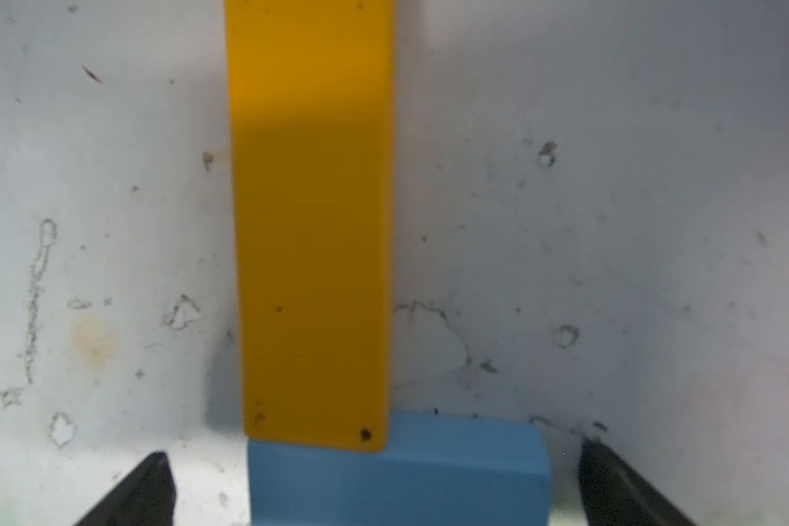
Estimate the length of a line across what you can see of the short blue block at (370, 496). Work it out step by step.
True span ≈ 5.8 cm
Edge pixels: (250, 486), (549, 512)
Span in pixels = √((549 − 250)² + (512 − 486)²) = 300 px
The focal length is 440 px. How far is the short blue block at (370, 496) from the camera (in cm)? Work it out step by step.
Depth = focal length × true span ÷ span in pixels = 440 × 5.8 ÷ 300 = 8.5 cm
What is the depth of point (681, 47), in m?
0.080
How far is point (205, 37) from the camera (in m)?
0.093
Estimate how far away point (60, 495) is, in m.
0.120
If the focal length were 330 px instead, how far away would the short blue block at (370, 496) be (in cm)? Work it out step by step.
Depth = focal length × true span ÷ span in pixels = 330 × 5.8 ÷ 300 = 6.4 cm
